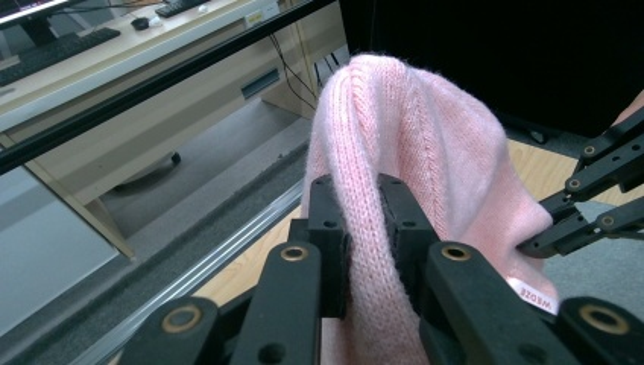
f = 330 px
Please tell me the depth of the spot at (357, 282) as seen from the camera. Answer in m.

0.081 meters

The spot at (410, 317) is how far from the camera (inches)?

3.1 inches

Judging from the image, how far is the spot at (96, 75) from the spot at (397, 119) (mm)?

1224 millimeters

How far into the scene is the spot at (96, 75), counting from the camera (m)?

1.040 meters

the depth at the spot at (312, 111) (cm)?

181.5 centimeters

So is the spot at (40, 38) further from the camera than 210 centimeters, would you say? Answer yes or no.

no

